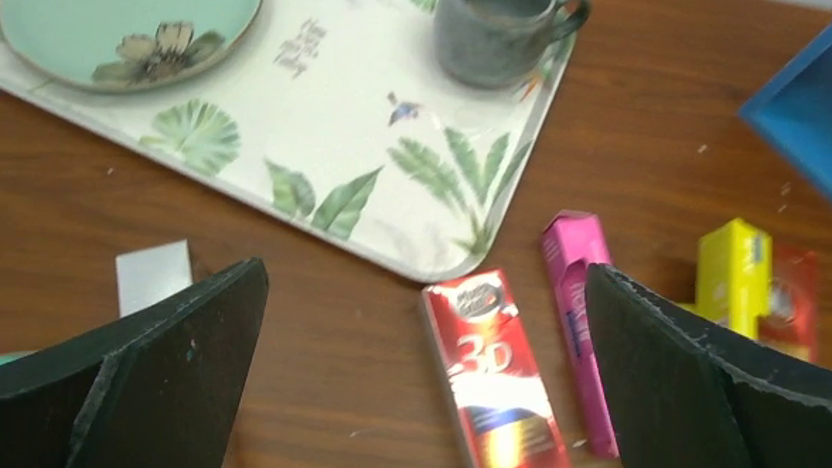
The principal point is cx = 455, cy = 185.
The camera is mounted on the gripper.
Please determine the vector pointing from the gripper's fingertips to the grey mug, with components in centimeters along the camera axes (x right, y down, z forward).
(3.3, -14.8, 25.7)
